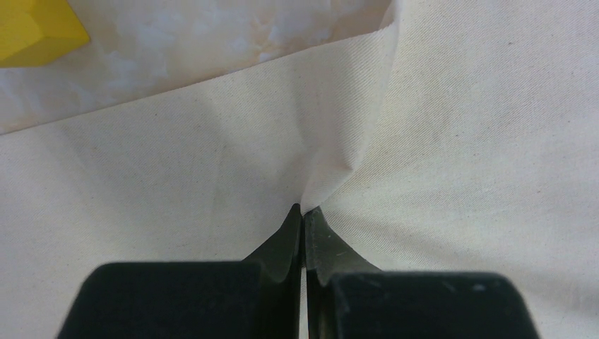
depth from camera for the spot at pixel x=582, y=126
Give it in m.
Around 0.140 meters.
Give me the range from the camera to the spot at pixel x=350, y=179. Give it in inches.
5.7 inches from the camera.
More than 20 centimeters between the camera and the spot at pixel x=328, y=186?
no
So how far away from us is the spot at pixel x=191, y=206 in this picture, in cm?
It's 15.2 centimeters away.
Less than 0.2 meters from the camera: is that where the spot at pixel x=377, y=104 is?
yes
